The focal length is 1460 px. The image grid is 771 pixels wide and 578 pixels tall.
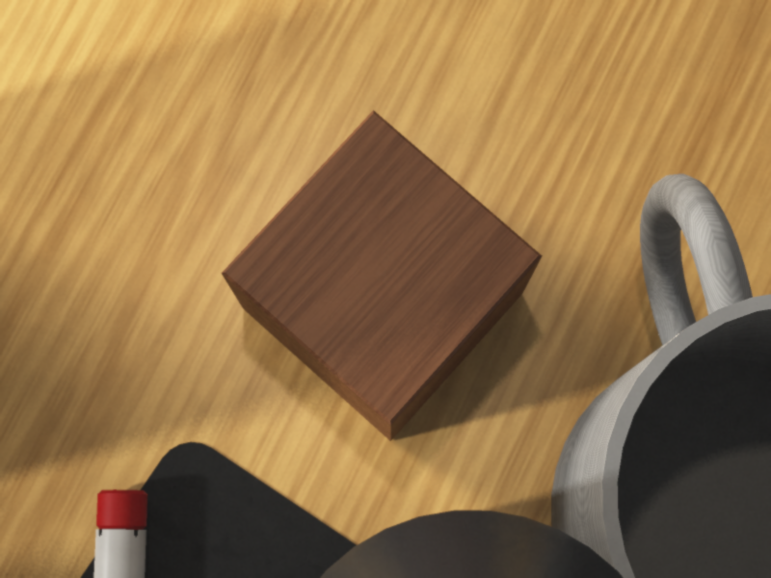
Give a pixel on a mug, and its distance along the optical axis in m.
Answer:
(684, 416), 0.383 m

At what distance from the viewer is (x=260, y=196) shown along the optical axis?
1.307 feet

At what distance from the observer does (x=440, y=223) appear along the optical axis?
34.2 centimetres

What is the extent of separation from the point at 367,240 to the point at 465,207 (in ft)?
0.080

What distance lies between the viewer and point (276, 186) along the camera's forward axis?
0.399 m

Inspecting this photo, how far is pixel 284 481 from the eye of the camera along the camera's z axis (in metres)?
0.385

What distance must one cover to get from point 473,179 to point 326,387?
0.070 meters

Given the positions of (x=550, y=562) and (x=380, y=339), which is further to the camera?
(x=380, y=339)

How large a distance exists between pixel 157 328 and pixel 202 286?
1.7cm

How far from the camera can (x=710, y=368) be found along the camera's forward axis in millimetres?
386

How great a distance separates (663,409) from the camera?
384 millimetres

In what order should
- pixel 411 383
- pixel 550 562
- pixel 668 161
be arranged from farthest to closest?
pixel 668 161
pixel 411 383
pixel 550 562

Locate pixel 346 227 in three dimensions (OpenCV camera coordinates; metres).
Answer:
(-0.009, -0.014, 0.342)

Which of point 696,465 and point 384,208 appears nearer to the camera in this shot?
point 384,208

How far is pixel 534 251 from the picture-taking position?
0.341 meters

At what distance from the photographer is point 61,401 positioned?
0.389 m

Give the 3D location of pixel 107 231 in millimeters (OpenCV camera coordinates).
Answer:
(-76, -16, 397)
